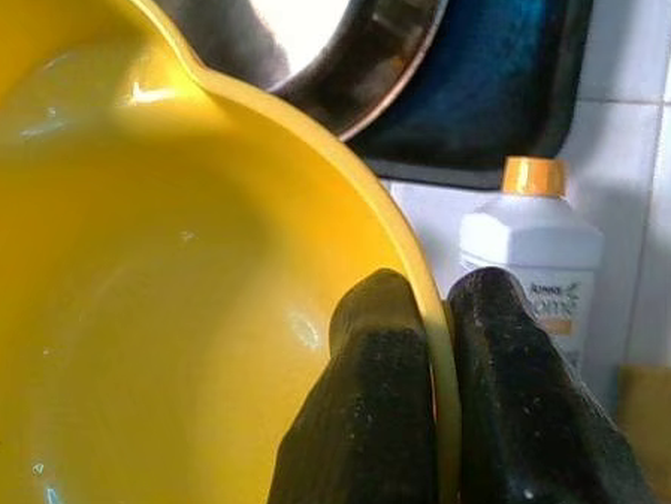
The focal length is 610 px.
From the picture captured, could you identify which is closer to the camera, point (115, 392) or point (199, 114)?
point (199, 114)

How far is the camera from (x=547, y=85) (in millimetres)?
393

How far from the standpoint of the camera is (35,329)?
155 mm

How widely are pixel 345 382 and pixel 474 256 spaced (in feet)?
1.094

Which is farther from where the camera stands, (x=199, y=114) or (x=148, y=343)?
(x=148, y=343)

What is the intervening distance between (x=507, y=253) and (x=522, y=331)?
0.966 feet

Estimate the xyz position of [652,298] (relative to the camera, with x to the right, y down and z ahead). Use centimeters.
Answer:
(23.0, 3.3, 42.1)

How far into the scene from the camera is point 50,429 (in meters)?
0.153

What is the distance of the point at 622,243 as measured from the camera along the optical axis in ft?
1.392

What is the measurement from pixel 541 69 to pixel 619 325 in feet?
0.634

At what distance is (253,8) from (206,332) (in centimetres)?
32.4

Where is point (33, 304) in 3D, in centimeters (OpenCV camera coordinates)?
(-7.5, 1.3, 15.5)

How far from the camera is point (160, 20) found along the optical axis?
0.108m

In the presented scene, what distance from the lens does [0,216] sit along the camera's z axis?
5.73 inches

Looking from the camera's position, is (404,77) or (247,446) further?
(404,77)

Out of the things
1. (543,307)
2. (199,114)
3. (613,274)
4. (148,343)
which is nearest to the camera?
(199,114)

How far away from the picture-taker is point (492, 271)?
92mm

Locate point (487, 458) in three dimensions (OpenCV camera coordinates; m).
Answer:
(0.015, 0.021, 0.060)

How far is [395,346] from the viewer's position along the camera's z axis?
0.231 feet

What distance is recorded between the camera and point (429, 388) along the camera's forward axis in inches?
2.63

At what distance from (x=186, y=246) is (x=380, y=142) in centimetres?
30.3

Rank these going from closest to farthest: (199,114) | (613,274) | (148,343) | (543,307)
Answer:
(199,114), (148,343), (543,307), (613,274)
